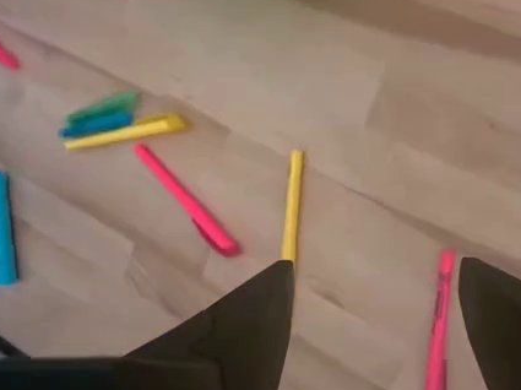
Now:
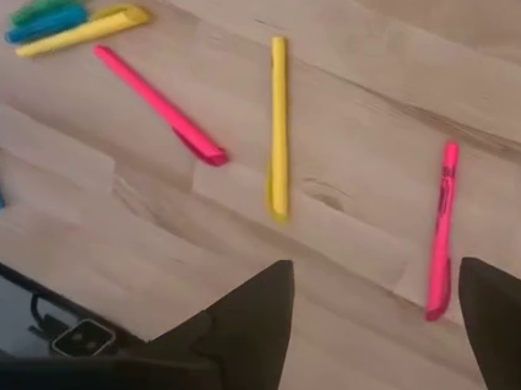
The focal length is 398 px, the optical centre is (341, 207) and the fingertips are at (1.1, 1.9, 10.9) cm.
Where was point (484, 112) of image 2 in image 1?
[478, 226]
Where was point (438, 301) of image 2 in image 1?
out of view
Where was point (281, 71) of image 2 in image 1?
[296, 178]
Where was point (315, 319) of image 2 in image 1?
out of view
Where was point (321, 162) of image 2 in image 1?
[326, 261]
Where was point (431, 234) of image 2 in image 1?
[428, 338]
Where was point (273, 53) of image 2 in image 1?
[291, 162]
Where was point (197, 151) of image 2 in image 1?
[212, 241]
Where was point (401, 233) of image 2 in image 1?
[398, 335]
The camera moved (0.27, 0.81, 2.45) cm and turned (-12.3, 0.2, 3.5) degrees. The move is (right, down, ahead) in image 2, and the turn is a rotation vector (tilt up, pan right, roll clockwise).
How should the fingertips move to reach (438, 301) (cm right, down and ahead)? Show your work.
In image 1: out of view, so can't triangulate
Estimated depth ≈ 30.1 cm
Right of the camera = (x − centre x) × depth / focal length = (438 − 341) × 30.1 / 398 = 7.3 cm
Down from the camera = (y − centre y) × depth / focal length = (301 − 207) × 30.1 / 398 = 7.1 cm
Offset = (right, down, depth) − fingertips = (7.3, 7.1, 30.1) − (1.1, 1.9, 10.9) = (6.2, 5.2, 19.2) cm
Between the fingers? no
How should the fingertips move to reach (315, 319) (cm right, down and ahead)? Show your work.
In image 1: out of view, so can't triangulate
Estimated depth ≈ 35.1 cm
Right of the camera = (x − centre x) × depth / focal length = (315 − 341) × 35.1 / 398 = -2.3 cm
Down from the camera = (y − centre y) × depth / focal length = (319 − 207) × 35.1 / 398 = 9.9 cm
Offset = (right, down, depth) − fingertips = (-2.3, 9.9, 35.1) − (1.1, 1.9, 10.9) = (-3.4, 8.0, 24.2) cm
Between the fingers? no
